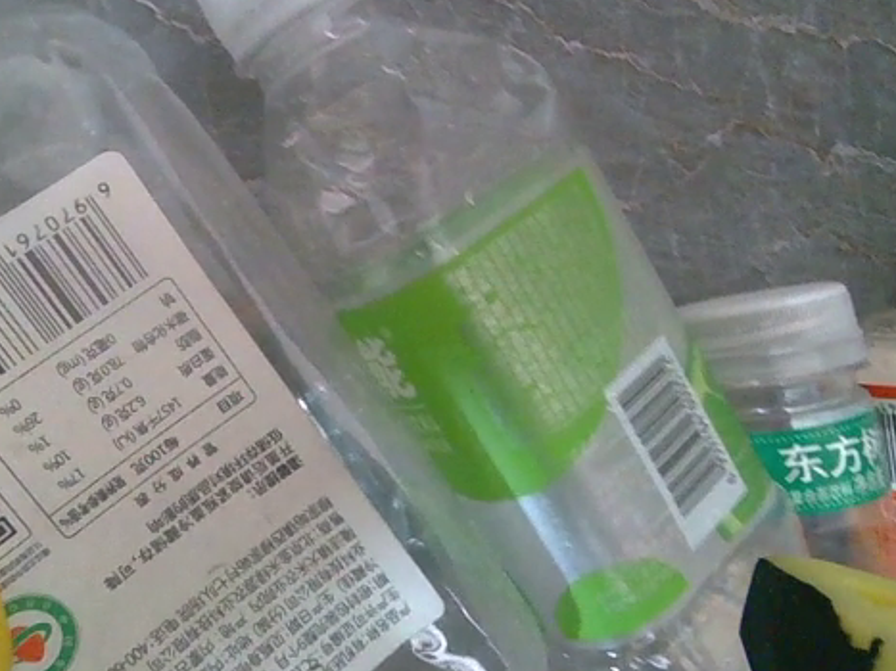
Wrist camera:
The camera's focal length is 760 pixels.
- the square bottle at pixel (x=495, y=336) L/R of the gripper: right
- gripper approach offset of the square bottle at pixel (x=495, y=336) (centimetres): 3.7
